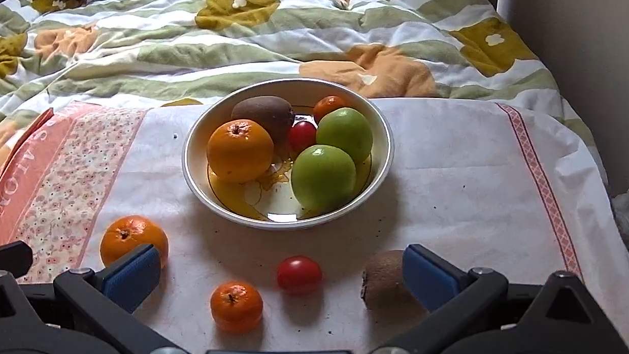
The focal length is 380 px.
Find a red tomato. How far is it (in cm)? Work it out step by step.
Location: (299, 274)
Edges: (276, 279), (322, 272)
Span in the image = √((322 - 276)² + (279 - 272)²) = 47 px
Physical span ≈ 3.4 cm
Depth = focal length · physical span / span in the image = 380 · 3.4 / 47 = 27.5 cm
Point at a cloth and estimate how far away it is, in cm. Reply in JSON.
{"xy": [450, 175], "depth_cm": 34.5}
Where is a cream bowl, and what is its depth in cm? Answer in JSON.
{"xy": [380, 171], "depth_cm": 32.0}
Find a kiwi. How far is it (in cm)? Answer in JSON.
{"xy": [385, 279], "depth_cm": 24.0}
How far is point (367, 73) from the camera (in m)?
0.790
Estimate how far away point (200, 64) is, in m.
0.877
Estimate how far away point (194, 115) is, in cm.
45.5
